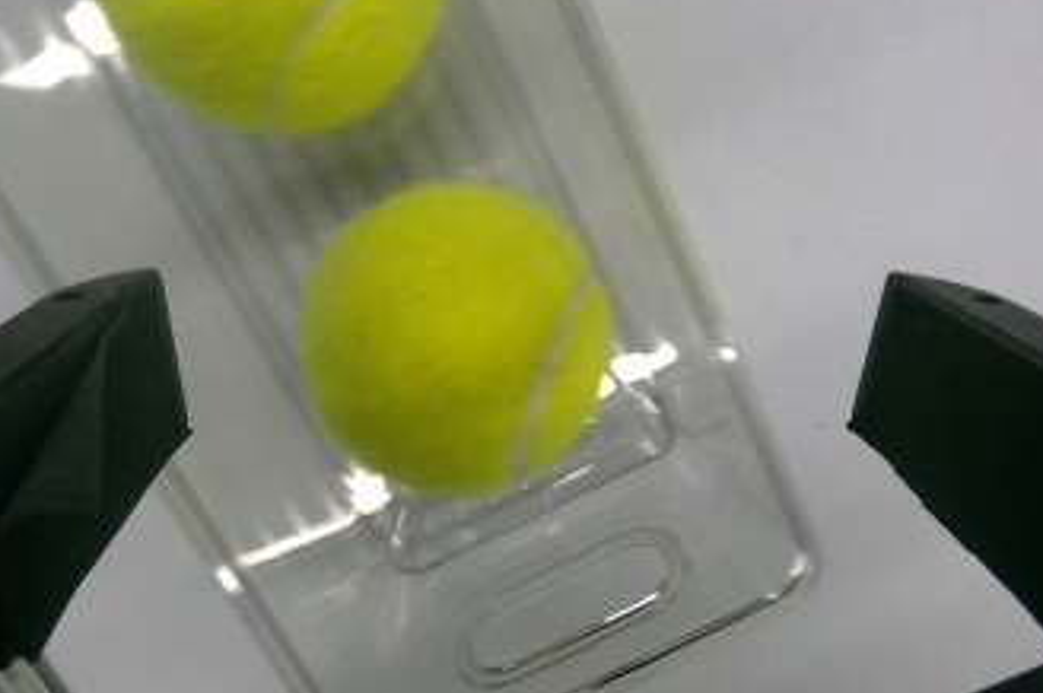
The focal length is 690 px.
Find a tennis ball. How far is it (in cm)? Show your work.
Position in the image: (281, 39)
Edge pixels: (122, 46), (424, 46)
Apparent size = 424 - 122 = 302 px
Physical size ≈ 5.6 cm
Distance = focal length * physical size / apparent size = 690 * 5.6 / 302 = 12.8 cm
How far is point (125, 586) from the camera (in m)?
0.200
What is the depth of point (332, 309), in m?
0.134
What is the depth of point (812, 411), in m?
0.204
